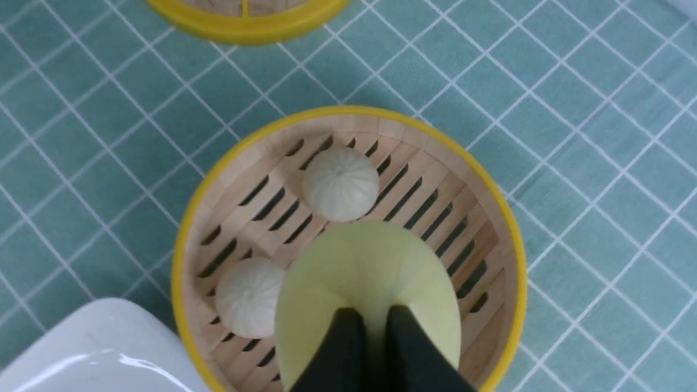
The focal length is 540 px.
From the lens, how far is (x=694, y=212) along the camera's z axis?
1.369ft

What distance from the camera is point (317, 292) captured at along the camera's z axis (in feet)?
0.452

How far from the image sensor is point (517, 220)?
1.371 ft

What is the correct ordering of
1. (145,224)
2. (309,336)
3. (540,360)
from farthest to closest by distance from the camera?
1. (145,224)
2. (540,360)
3. (309,336)

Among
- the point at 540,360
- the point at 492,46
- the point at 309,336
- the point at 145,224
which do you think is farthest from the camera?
the point at 492,46

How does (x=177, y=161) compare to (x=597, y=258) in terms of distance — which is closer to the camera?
(x=597, y=258)

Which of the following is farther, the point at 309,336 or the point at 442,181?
the point at 442,181

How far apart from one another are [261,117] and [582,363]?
309 millimetres

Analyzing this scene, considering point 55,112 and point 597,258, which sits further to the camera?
point 55,112

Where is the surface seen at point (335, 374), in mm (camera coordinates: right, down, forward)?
(-2, 29, 86)

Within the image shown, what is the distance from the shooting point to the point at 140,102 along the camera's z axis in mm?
454

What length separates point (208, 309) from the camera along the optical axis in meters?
0.361

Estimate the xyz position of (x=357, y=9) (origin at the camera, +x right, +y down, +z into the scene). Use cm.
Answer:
(0.8, -16.4, 47.9)

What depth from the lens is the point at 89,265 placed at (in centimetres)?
41.3

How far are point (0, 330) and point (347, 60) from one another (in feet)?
1.124

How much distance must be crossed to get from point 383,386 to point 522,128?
37.5 centimetres

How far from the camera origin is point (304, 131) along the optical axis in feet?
1.271

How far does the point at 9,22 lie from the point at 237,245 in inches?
11.96

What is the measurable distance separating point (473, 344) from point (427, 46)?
0.838 ft

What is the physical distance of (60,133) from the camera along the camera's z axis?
44.7 cm

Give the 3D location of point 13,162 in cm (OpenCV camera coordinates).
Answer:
(-27.2, -2.7, 44.0)

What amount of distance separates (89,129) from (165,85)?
0.235ft

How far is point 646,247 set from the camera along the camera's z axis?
40.9cm
